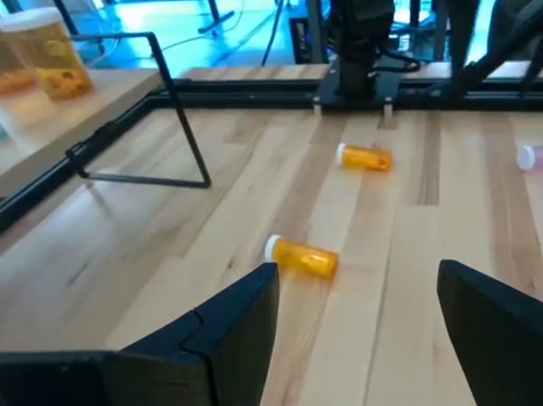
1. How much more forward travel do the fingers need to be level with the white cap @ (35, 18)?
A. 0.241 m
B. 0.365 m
A
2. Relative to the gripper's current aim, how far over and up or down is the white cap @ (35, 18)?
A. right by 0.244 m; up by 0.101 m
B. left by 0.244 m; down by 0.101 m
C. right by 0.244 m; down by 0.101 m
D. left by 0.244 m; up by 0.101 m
D
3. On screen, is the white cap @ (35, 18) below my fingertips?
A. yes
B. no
B
